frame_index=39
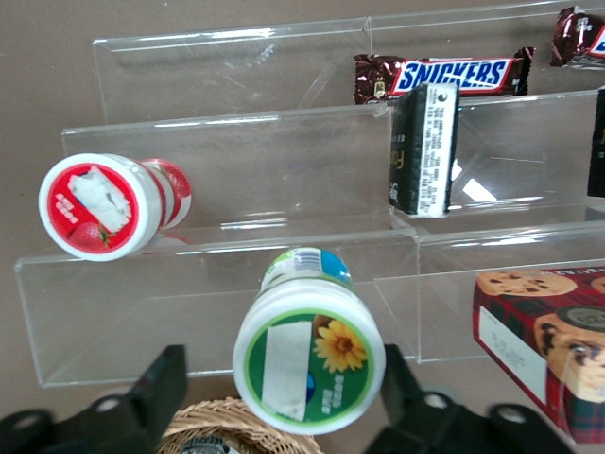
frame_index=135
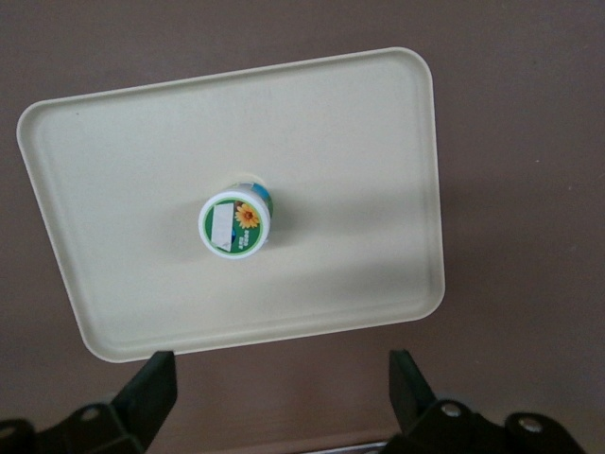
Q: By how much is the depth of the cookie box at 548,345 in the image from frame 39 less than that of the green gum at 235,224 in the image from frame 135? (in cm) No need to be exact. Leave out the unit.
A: 14
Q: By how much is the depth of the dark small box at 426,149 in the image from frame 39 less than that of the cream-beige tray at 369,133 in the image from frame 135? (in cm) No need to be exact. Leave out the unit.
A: 15
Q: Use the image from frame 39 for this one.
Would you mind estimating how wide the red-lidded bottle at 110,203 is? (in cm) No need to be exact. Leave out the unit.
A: 5
